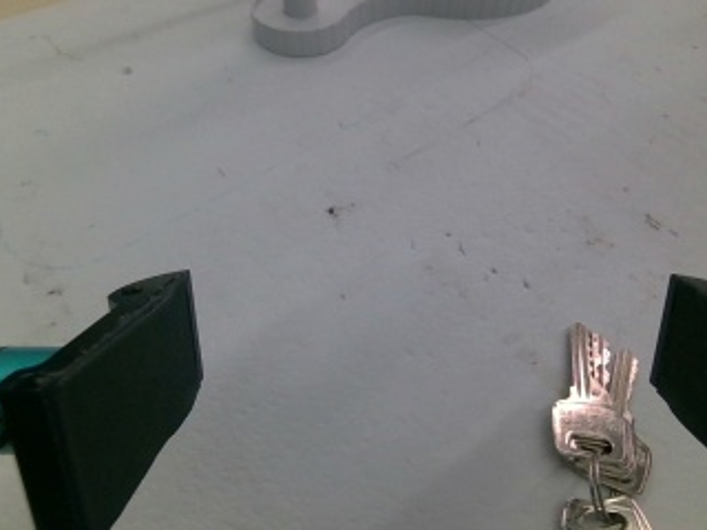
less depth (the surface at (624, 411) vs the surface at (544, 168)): surface at (624, 411)
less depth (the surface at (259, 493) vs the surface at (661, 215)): surface at (259, 493)
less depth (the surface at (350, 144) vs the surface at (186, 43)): surface at (350, 144)
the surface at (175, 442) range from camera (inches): 6.3
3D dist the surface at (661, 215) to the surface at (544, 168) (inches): 2.2
